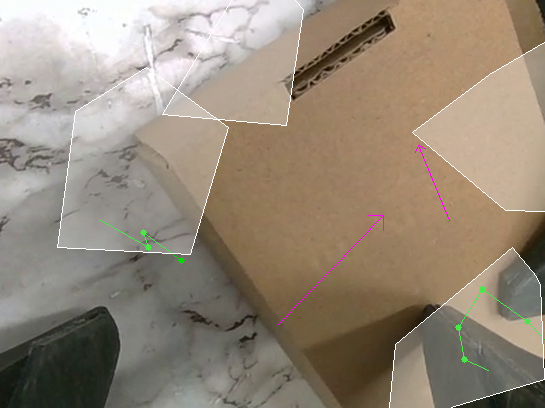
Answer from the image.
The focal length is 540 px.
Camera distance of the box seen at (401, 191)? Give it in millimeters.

Depth: 135 millimeters.

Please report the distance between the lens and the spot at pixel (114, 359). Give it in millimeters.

144 millimeters or so.

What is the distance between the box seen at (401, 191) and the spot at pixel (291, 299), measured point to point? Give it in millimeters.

approx 39 millimeters

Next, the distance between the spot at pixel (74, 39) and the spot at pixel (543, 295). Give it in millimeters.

It's about 149 millimeters.

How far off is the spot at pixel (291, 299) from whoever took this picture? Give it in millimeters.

I'd say 130 millimeters.

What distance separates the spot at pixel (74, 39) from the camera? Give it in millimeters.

Around 150 millimeters.

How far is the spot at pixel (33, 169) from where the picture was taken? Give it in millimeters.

Around 146 millimeters.

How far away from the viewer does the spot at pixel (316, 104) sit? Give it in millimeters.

Close to 122 millimeters.

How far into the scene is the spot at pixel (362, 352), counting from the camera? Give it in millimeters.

Roughly 141 millimeters from the viewpoint.

